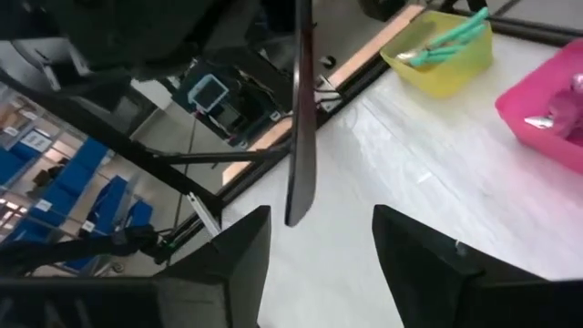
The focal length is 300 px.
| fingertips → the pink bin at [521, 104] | 16 inches |
